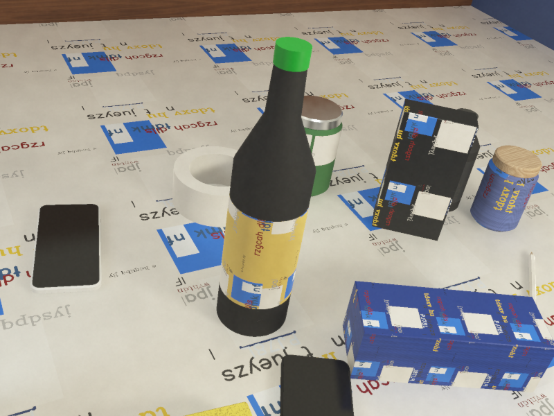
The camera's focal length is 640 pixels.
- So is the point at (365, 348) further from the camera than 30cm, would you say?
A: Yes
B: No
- A
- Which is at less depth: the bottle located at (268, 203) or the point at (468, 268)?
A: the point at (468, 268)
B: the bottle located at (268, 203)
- B
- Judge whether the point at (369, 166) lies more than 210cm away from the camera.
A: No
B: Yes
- A
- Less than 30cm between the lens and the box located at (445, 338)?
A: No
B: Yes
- A
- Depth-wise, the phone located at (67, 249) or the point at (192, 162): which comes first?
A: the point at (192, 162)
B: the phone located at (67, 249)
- B
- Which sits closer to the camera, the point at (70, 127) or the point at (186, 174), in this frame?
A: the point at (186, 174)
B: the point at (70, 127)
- A
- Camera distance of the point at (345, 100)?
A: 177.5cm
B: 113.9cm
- B
